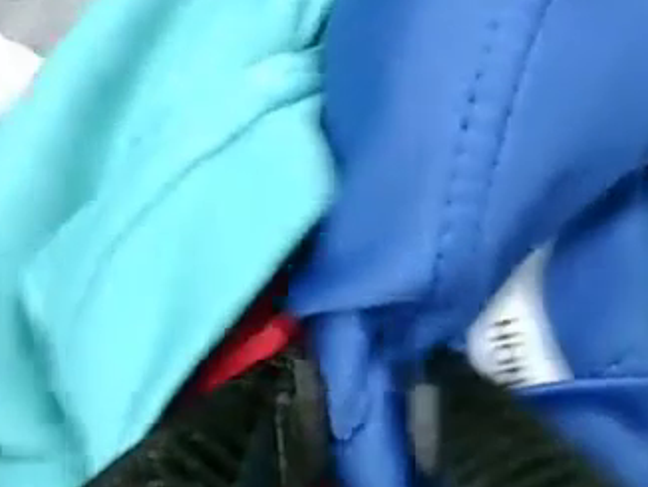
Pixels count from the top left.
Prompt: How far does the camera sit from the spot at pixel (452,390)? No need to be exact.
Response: The spot at pixel (452,390) appears at a camera distance of 12 centimetres.

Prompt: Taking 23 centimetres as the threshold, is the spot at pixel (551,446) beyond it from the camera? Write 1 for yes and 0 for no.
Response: 0

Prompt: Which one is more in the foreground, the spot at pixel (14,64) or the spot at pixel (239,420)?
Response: Looking at the spot at pixel (14,64) and the spot at pixel (239,420), the camera sits closer to the spot at pixel (239,420).

